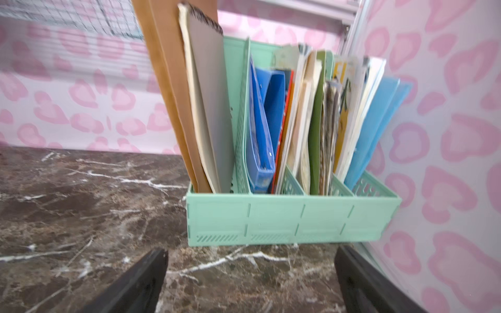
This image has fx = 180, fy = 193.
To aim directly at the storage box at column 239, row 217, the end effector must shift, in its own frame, down.
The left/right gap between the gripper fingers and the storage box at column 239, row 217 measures 1.5 cm to the left.
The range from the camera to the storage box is 24.7 cm.
